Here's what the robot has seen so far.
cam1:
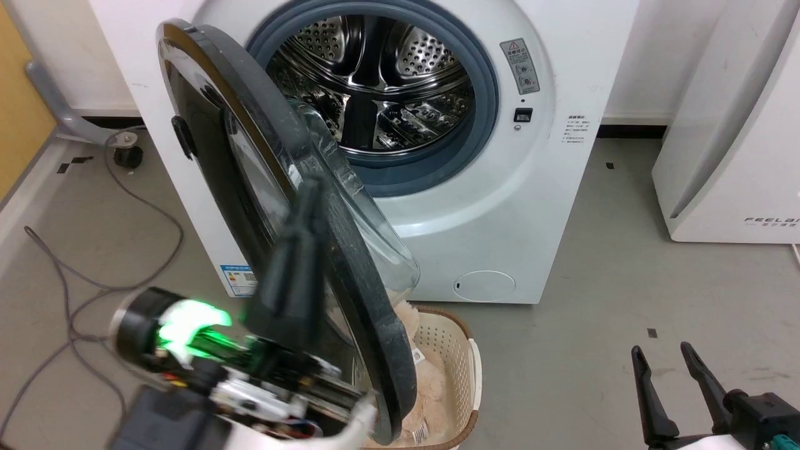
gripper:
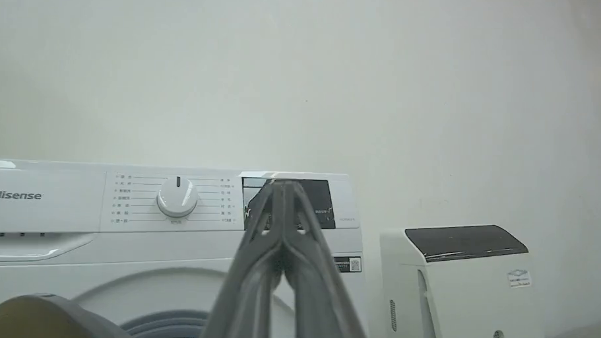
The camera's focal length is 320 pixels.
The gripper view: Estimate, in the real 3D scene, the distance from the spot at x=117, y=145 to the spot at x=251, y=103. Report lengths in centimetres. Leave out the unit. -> 37.3
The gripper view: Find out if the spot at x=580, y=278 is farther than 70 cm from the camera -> yes
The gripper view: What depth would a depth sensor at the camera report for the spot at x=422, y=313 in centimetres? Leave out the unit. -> 78.5
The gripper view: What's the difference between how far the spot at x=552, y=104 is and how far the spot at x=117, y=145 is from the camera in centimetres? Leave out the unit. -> 51.8
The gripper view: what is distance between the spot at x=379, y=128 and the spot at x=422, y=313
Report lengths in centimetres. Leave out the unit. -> 55.3
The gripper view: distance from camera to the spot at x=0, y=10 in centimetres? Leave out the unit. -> 74.1
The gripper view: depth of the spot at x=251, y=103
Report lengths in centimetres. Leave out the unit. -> 92.9
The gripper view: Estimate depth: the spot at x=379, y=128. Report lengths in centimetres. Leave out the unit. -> 104.9
